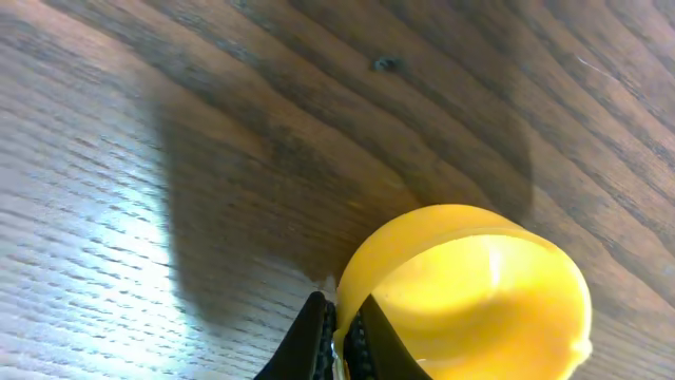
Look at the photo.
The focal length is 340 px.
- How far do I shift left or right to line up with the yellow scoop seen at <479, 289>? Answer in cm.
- Approximately 4.4 cm right.
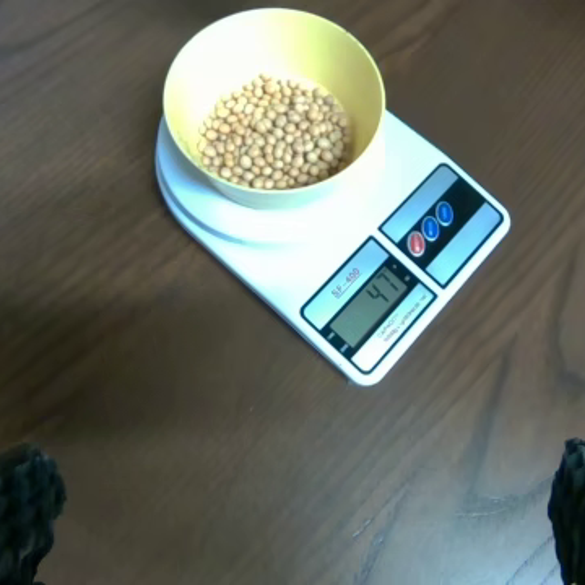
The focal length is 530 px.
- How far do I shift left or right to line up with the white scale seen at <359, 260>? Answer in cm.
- Approximately 3.0 cm right.
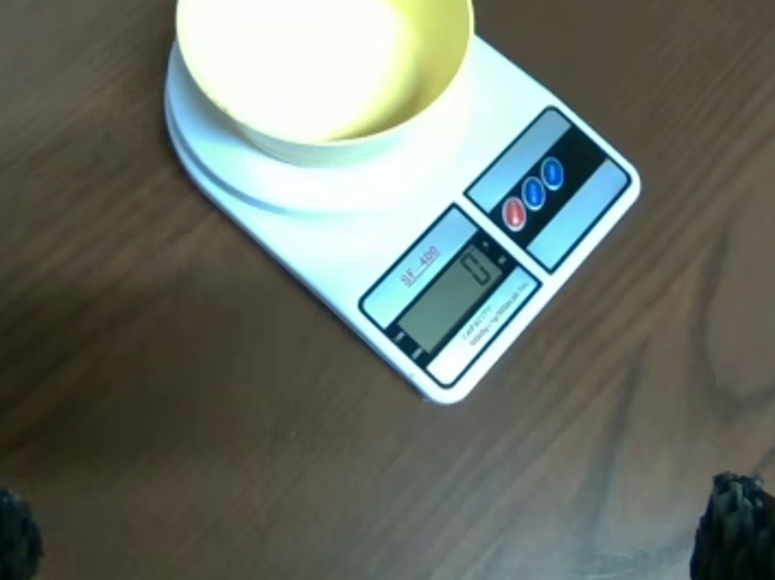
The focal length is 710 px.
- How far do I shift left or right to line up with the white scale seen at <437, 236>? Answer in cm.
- Approximately 2.9 cm right.
